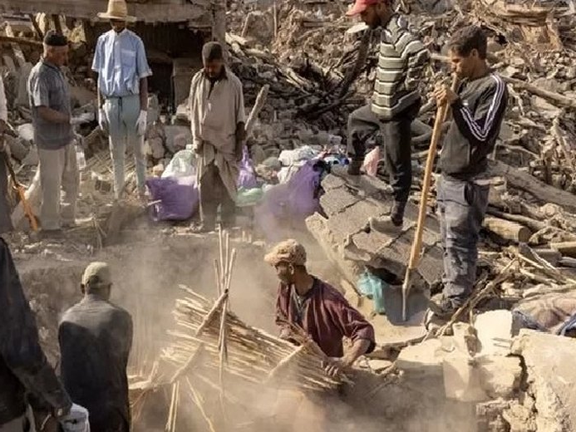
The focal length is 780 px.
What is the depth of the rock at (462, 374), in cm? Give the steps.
Edge pixels: (462, 353), (462, 402)
Physical size ~ 31.1 cm
Apparent size = 402 - 353 = 49 px
Depth = focal length * physical size / apparent size = 780 * 31.1 / 49 = 495.1 cm
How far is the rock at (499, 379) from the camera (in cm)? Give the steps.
Edge pixels: (478, 374), (523, 374)
Physical size ~ 28.1 cm
Apparent size = 523 - 478 = 45 px
Depth = focal length * physical size / apparent size = 780 * 28.1 / 45 = 487.1 cm
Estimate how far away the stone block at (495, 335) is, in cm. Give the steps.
Edge pixels: (493, 310), (493, 355)
Physical size ~ 30.8 cm
Apparent size = 355 - 310 = 45 px
Depth = focal length * physical size / apparent size = 780 * 30.8 / 45 = 533.9 cm
